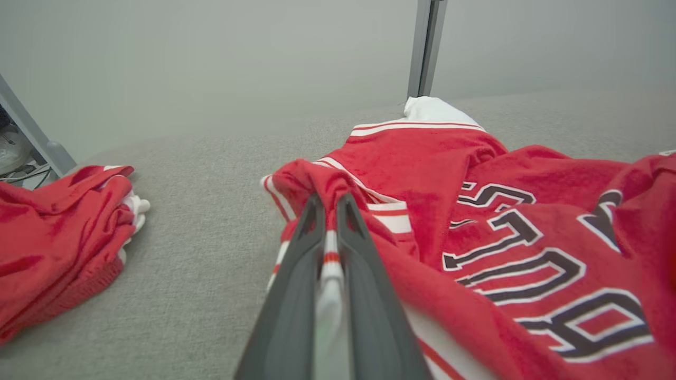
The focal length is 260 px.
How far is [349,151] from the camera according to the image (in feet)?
0.86

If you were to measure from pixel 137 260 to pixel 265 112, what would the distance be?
1.717 feet

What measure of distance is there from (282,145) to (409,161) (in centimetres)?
15.6

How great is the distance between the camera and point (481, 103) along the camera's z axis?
0.37 meters

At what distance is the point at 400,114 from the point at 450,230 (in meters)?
0.22

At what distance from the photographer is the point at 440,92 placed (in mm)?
674

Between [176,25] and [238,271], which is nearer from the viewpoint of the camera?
[238,271]

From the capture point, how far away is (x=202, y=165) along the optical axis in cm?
29.0

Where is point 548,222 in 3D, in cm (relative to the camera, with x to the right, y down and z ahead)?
(13.3, 2.5, 16.0)

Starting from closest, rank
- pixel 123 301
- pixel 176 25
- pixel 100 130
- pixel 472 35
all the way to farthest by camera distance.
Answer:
pixel 123 301, pixel 176 25, pixel 472 35, pixel 100 130

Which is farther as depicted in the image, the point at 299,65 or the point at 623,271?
the point at 299,65

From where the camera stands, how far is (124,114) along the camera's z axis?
624 millimetres

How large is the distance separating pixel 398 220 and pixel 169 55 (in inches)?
25.29

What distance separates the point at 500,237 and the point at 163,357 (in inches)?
8.53

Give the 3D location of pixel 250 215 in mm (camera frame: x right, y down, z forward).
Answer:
(-75, 27, 220)

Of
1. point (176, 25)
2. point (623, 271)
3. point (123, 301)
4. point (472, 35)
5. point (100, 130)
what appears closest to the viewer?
point (623, 271)

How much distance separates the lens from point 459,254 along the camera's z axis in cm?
16.6

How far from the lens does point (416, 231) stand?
17.6cm

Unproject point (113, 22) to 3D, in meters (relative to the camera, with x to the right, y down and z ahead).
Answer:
(-0.462, -0.330, 0.501)

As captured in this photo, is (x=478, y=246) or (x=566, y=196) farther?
(x=566, y=196)

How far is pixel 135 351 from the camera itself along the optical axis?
0.479ft

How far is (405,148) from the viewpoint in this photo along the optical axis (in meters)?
0.24

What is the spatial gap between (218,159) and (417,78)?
1.765ft
